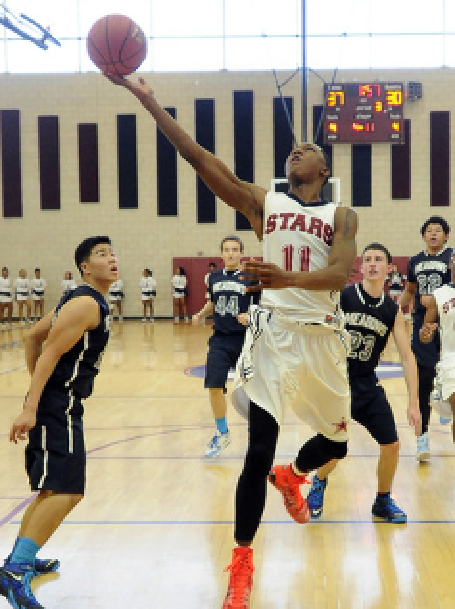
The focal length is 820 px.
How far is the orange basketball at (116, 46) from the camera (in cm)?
395.5
